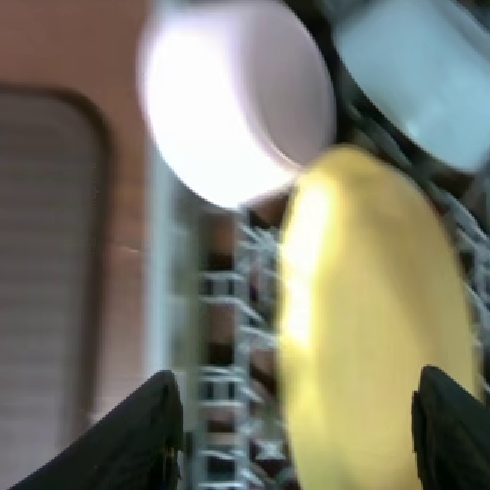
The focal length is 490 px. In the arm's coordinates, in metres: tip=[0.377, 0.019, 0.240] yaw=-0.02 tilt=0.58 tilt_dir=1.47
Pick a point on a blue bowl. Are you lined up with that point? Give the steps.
Blue bowl: pixel (429, 69)
Where the gripper would land: (272, 337)
Offset right in the picture: about 0.087 m
Offset up in the picture: about 0.157 m
Picture right, in the arm's axes = (cos(yaw), sin(yaw)) = (cos(-0.02), sin(-0.02)) = (1.000, -0.020)
Picture up, in the arm's axes = (-sin(yaw), cos(yaw)) = (0.020, 1.000)
Move = offset right * picture right + offset up * picture up = 0.087 * (1.000, -0.020) + 0.157 * (0.020, 1.000) = (0.090, 0.155) m
New position = tip + move = (0.377, 0.019) + (0.090, 0.155) = (0.467, 0.174) m
Length of the move = sqrt(0.090^2 + 0.155^2) = 0.179 m
Lined up (within 0.02 m)? 0.179 >= 0.02, so no
